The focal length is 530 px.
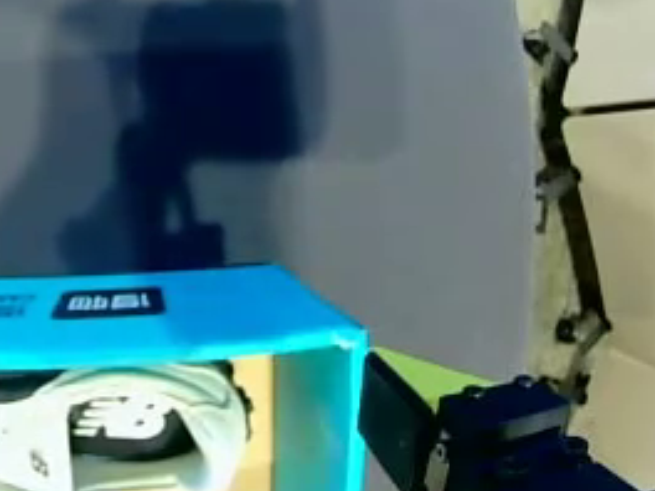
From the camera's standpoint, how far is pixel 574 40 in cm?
136.8

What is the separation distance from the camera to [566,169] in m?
1.316

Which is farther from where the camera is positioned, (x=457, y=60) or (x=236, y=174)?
(x=457, y=60)

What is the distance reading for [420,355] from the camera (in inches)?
16.21

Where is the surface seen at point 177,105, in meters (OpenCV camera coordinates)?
(-0.095, -0.089, 0.317)

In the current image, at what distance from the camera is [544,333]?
4.852ft

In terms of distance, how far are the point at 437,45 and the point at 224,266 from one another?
0.229 meters

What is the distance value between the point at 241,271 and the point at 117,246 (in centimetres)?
8.2

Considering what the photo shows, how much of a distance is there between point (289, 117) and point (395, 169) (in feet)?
0.290

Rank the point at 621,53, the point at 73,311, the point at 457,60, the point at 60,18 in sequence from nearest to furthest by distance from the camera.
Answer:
the point at 73,311
the point at 60,18
the point at 457,60
the point at 621,53

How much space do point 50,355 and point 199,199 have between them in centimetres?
16.7

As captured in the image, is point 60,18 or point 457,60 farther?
point 457,60

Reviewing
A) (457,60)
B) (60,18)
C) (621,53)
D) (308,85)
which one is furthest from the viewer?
(621,53)

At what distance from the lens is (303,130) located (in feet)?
1.146

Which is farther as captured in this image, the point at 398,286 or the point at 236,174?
the point at 398,286

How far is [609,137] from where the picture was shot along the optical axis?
1.143 m

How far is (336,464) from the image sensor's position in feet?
0.830

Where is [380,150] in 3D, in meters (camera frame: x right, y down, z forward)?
(0.039, -0.066, 0.372)

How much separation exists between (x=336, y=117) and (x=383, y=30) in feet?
0.250

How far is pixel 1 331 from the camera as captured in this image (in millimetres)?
202

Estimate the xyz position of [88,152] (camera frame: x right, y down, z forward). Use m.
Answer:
(-0.149, -0.057, 0.300)

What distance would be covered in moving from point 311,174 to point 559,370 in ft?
4.819

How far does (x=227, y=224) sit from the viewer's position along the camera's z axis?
34.0 cm
